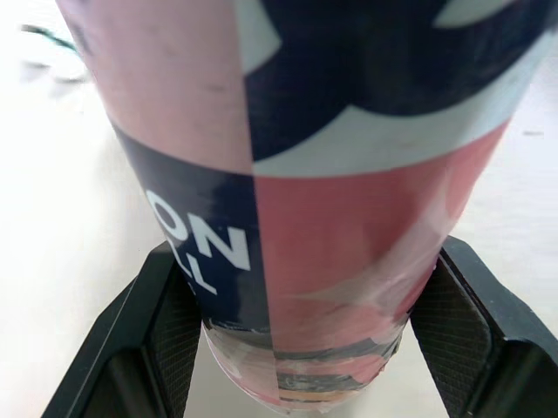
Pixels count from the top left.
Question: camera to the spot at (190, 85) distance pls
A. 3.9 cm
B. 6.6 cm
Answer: A

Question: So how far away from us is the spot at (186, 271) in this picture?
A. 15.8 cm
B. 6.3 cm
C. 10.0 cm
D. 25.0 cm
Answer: B

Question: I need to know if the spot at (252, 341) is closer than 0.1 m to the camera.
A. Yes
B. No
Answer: A

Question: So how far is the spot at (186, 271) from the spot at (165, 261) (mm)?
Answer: 10 mm

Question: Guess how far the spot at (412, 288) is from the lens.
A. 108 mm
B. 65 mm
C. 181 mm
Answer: B

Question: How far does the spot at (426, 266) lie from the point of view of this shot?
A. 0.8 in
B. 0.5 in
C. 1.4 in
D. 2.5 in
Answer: D

